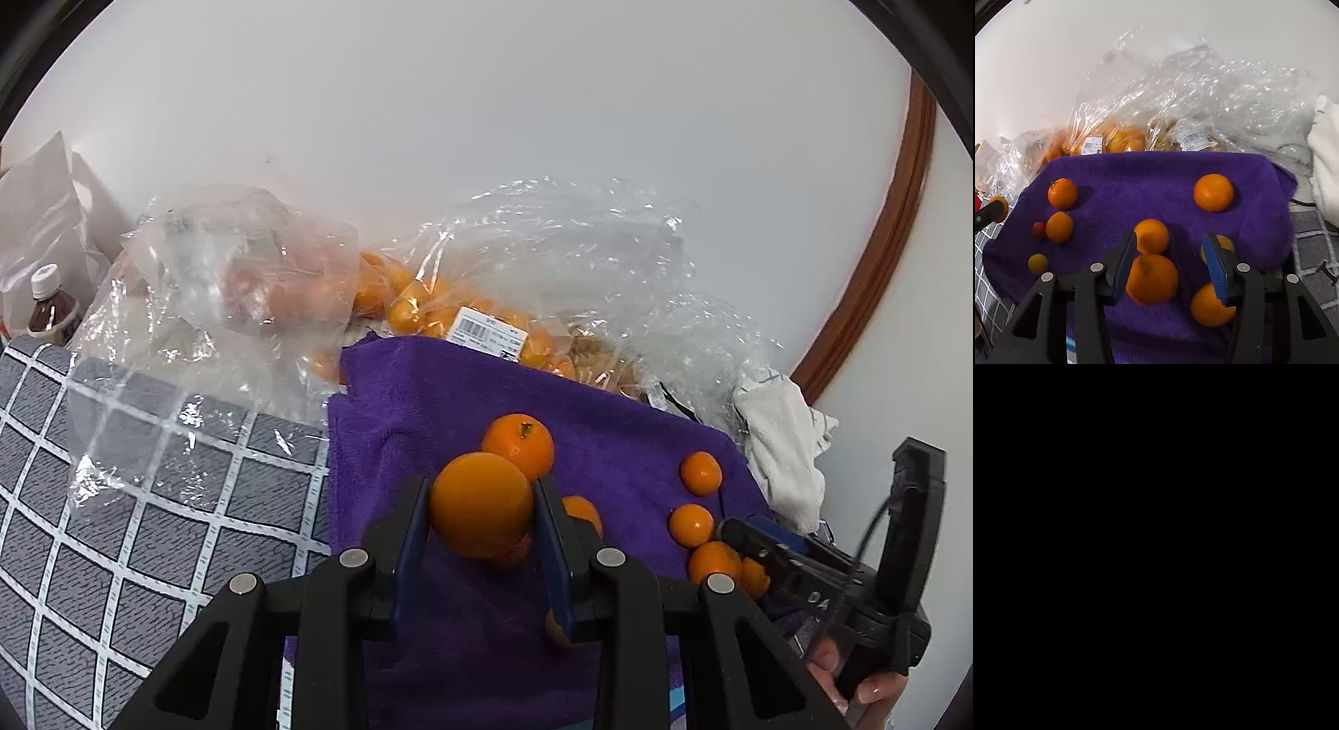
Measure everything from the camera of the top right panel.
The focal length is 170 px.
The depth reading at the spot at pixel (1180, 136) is 229 mm.
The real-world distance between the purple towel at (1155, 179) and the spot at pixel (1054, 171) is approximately 169 mm.
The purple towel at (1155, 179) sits 213 mm from the camera.
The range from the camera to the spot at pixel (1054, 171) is 245 mm.
